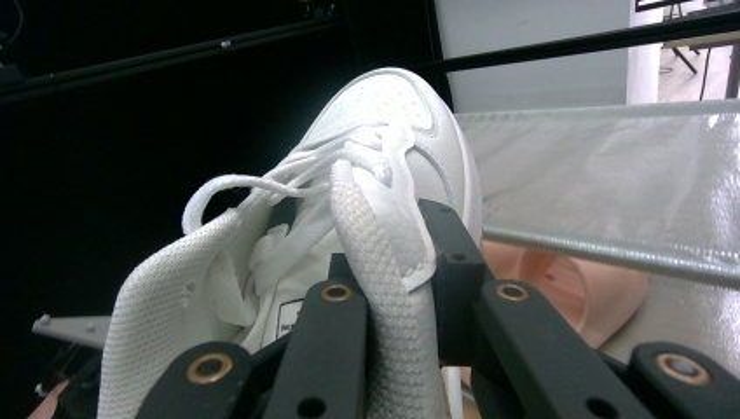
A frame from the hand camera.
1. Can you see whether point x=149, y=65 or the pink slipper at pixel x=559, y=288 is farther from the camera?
point x=149, y=65
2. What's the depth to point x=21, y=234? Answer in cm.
about 91.8cm
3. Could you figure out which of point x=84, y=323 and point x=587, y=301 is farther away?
point x=587, y=301
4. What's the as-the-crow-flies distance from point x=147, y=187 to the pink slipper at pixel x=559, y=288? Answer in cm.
about 108.3cm
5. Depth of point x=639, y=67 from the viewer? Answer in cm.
about 151.9cm
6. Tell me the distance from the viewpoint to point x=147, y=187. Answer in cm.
about 107.8cm
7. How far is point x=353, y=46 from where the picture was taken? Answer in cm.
about 143.9cm
